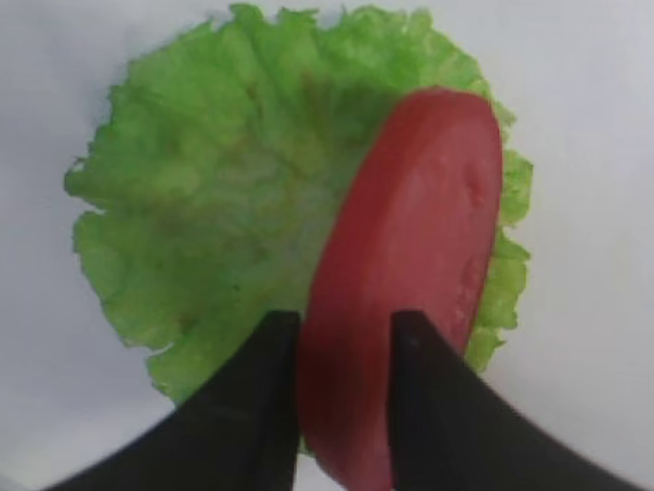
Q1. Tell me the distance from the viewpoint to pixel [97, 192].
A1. approx. 19.3 centimeters

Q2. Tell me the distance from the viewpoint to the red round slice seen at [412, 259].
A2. approx. 12.9 centimeters

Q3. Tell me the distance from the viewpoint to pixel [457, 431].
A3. approx. 7.9 centimeters

